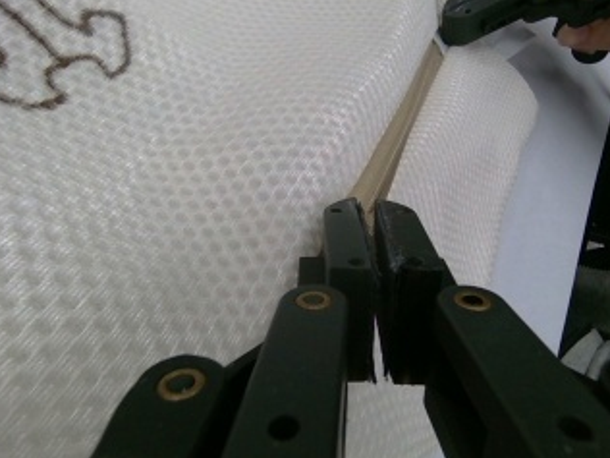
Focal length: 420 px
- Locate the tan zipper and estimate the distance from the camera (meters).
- [396, 143], 0.173 meters
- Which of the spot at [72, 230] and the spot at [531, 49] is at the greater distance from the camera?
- The spot at [531, 49] is further away.
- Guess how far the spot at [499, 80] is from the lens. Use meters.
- That's 0.230 meters.
